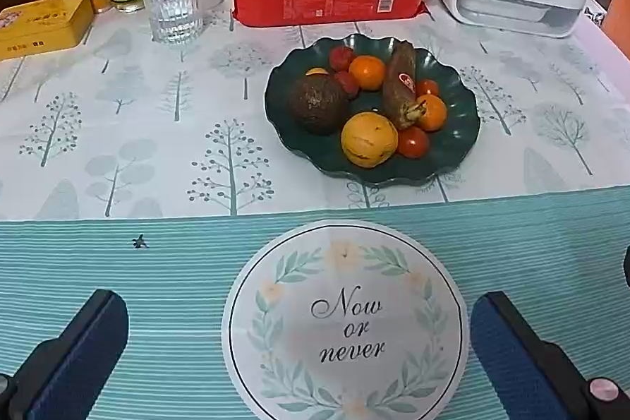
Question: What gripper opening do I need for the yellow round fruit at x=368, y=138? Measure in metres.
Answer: 0.054 m

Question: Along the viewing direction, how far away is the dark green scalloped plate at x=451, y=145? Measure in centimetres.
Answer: 44.0 cm

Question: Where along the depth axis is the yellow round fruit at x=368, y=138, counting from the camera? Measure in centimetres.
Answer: 40.2 cm

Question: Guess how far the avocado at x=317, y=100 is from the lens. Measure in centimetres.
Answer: 42.4 cm

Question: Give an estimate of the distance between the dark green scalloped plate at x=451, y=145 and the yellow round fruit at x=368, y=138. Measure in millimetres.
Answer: 105 mm

